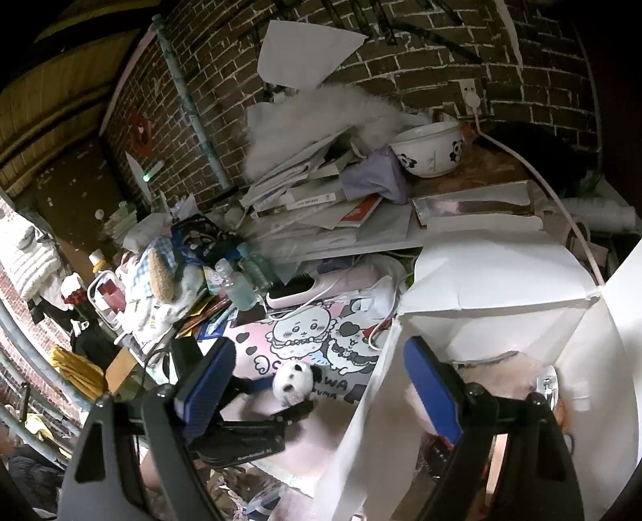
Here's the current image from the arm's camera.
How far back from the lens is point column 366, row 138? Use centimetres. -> 40.3 cm
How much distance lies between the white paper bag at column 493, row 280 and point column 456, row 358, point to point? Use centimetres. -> 7.0 cm
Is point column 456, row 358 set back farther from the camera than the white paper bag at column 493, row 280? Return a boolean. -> True
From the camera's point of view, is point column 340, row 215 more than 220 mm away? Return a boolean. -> True
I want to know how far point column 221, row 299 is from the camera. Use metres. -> 0.501 m
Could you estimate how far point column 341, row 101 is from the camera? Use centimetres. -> 39.5 cm
